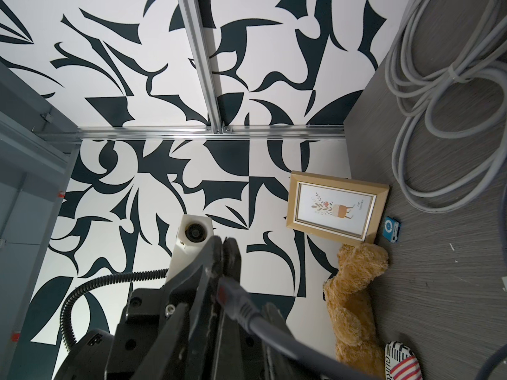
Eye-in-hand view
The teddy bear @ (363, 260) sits 43.1 cm from the gripper's fingertips.
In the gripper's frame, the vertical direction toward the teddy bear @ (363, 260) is down.
